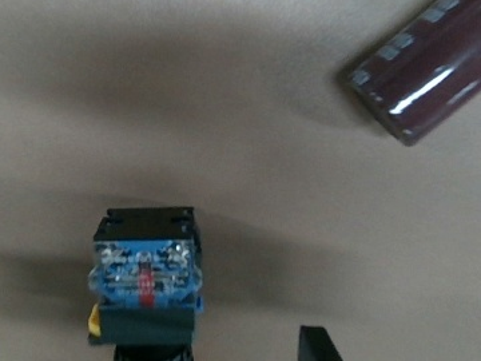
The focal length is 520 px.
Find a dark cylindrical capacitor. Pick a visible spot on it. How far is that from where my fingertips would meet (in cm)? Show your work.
Where the fingertips would meet: at (151, 337), depth ≈ 16.4 cm
Dark cylindrical capacitor: at (449, 55), depth ≈ 14.8 cm
Forward = object depth − fingertip depth = 14.8 − 16.4 = -1.6 cm
Right of the fingertips ≈ 8.7 cm
Down from the fingertips ≈ -8.7 cm
Distance = √(forward² + right² + down²) = √((-1.6)² + 8.7² + (-8.7)²) = 12.4 cm
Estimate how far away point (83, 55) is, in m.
0.175
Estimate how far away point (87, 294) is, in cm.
20.0
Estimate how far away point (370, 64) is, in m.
0.158
